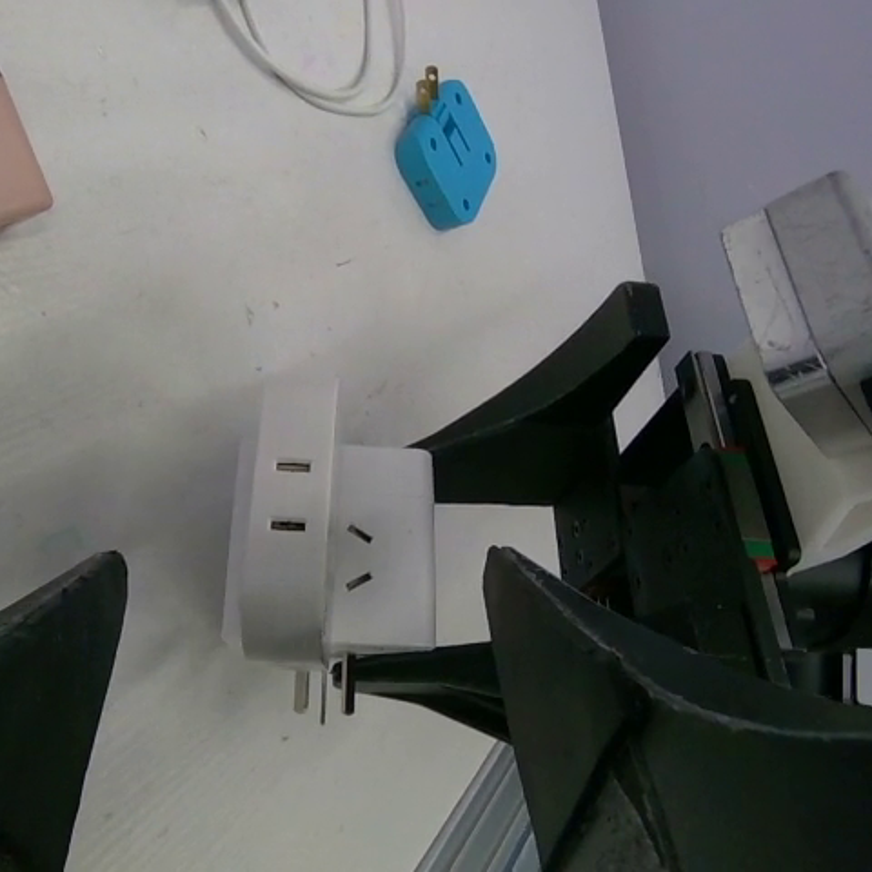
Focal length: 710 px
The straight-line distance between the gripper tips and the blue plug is 26.4 centimeters.
